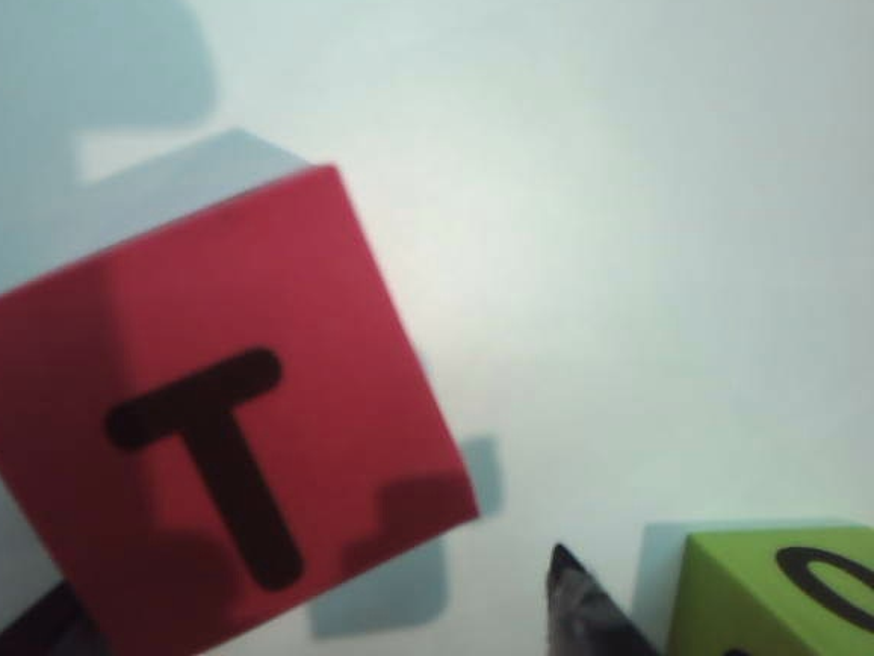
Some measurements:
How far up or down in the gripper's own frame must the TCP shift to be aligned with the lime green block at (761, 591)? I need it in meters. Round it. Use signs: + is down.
0.04
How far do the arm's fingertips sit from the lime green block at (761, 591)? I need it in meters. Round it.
0.09
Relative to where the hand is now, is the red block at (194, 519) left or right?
left
